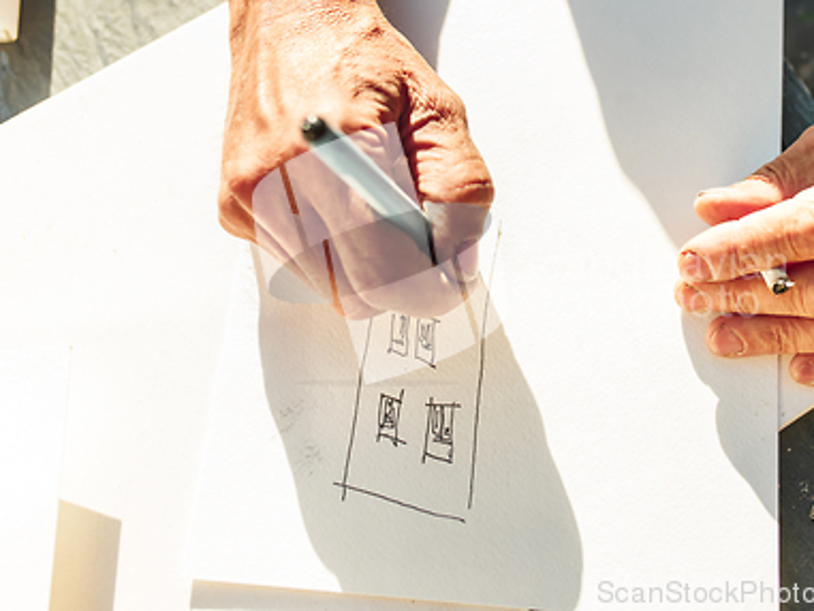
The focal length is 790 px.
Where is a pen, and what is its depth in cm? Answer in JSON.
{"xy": [370, 182], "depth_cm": 37.5}
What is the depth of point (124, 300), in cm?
48.8
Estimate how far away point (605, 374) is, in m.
0.466
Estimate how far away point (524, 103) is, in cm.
52.3
